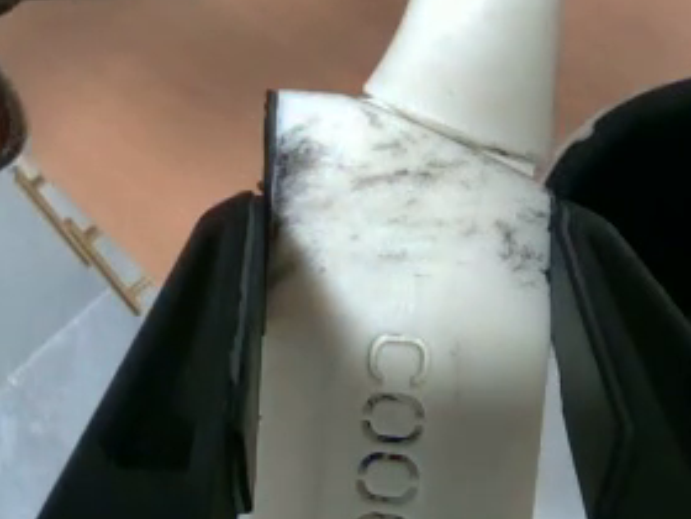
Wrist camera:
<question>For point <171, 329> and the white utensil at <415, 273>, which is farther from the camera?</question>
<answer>The white utensil at <415, 273> is the more distant one.</answer>
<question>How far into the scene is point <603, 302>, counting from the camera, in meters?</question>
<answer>0.105 m, roughly.</answer>
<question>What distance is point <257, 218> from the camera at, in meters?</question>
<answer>Depth: 0.122 m.</answer>
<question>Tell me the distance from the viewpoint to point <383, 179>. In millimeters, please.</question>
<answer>126 mm, roughly.</answer>
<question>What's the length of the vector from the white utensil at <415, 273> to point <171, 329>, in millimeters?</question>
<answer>It comes to 42 mm.</answer>
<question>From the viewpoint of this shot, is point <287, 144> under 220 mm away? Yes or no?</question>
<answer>yes</answer>
